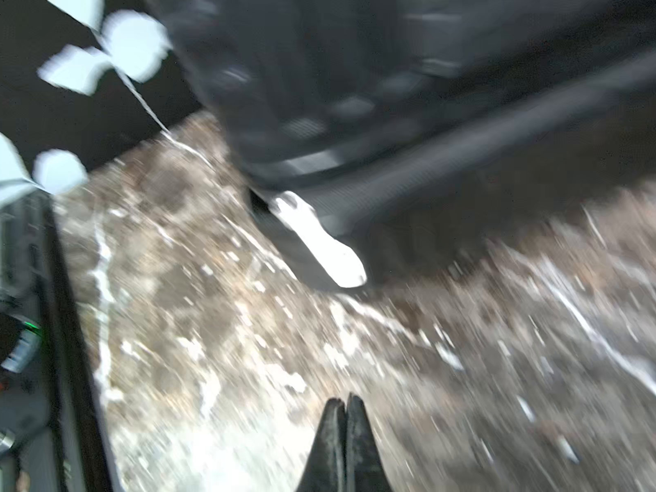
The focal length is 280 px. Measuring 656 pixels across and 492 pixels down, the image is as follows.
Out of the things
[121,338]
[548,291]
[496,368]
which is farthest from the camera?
[121,338]

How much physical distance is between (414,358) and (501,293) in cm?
9.8

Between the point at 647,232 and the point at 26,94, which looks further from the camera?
the point at 26,94

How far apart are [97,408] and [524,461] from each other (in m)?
0.345

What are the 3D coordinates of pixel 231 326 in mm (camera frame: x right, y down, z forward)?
(-94, 73, 273)

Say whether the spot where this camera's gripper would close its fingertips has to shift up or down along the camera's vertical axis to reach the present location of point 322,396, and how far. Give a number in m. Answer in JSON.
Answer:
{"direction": "down", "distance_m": 0.062}

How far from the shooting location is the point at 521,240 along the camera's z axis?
266mm

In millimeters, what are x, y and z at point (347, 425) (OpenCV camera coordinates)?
(6, 50, 82)

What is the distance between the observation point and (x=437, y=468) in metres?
0.184

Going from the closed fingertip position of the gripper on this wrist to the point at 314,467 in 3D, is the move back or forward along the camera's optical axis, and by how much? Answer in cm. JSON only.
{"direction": "back", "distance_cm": 3.0}

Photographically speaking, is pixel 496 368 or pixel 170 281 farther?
pixel 170 281

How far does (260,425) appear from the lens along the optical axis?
219mm

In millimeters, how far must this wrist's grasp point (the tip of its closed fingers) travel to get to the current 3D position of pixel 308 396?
145

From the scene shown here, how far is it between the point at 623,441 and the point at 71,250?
0.586 m

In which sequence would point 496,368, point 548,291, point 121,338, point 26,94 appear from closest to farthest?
point 496,368 → point 548,291 → point 121,338 → point 26,94

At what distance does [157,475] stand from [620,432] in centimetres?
33.4

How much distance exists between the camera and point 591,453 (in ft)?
0.568

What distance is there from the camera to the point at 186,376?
0.253 metres

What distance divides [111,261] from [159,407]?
0.200 m

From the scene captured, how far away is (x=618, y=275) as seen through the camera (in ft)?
0.760

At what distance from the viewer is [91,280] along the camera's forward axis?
1.121ft

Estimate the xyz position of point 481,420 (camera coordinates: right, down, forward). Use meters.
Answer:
(0.112, 0.118, 0.194)

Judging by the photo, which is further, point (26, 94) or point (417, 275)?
point (26, 94)

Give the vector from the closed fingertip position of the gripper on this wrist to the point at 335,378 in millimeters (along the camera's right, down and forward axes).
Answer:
(2, 51, 134)

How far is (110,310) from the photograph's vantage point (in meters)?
0.311

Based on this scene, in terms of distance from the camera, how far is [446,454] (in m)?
0.187

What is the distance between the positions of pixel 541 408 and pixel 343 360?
0.149 m
